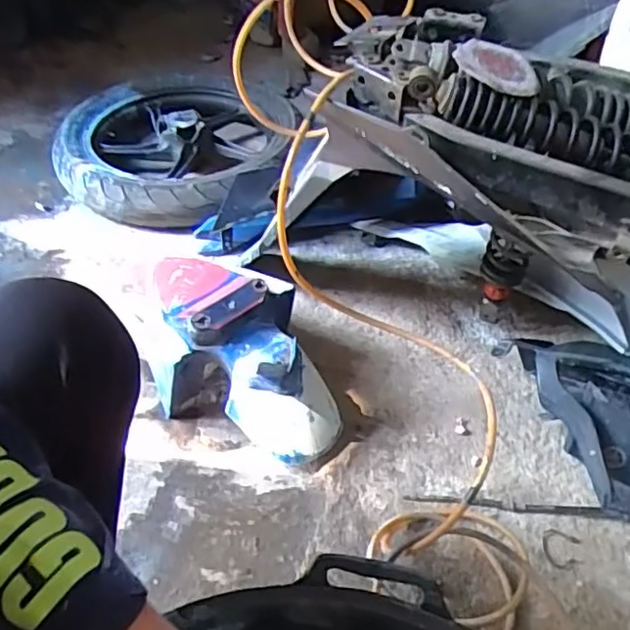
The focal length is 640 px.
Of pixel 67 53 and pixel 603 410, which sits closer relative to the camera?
pixel 603 410

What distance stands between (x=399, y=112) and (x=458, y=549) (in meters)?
0.480

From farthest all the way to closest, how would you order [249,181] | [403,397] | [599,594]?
[249,181]
[403,397]
[599,594]

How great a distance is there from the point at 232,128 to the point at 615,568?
1.030m

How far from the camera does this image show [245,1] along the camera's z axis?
1.543 m

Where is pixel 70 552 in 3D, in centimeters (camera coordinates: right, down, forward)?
(-12.0, 11.7, 31.5)

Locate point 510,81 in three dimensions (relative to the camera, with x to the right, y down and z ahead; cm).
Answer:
(18.0, -21.6, 59.0)

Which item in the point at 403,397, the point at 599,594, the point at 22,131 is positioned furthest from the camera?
the point at 22,131

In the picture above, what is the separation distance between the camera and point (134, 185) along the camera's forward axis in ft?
3.478

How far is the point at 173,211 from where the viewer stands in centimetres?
106.3

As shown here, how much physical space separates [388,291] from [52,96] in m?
0.873

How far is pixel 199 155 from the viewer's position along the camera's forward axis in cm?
120.8

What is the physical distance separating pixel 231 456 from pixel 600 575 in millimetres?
446

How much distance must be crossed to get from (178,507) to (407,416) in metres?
0.316

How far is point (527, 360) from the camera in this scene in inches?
35.08

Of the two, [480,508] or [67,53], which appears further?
[67,53]

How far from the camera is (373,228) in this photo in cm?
108.3

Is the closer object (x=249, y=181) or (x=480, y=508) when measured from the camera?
(x=480, y=508)

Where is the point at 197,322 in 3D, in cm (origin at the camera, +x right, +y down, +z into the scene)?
(-13.9, 0.9, 75.2)

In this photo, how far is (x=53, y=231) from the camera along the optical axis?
44.09 inches

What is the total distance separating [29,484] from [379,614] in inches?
11.64

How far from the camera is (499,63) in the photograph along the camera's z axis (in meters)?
0.599

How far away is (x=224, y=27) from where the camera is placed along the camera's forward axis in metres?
1.652
